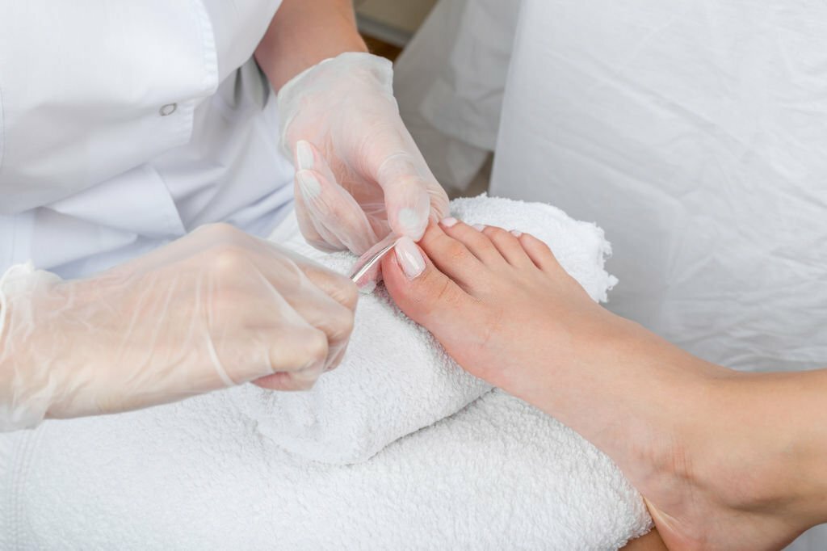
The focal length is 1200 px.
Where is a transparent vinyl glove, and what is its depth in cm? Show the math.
Position in the image: (354, 157)
Opposite edges: (321, 62), (382, 237)
Span in the image = √((382 − 321)² + (237 − 62)²) = 185 px
Real span ≈ 14.7 cm
Distance = focal length × real span ÷ span in the image = 1200 × 14.7 ÷ 185 = 95.4 cm
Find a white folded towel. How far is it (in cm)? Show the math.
Position in the image: (405, 351)
Opposite edges: (281, 445), (581, 221)
Span in the image = √((581 − 281)² + (445 − 221)²) = 374 px
Real span ≈ 26.2 cm
Distance = focal length × real span ÷ span in the image = 1200 × 26.2 ÷ 374 = 84.1 cm
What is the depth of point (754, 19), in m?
0.983
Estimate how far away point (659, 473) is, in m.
0.844
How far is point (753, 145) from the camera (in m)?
1.014
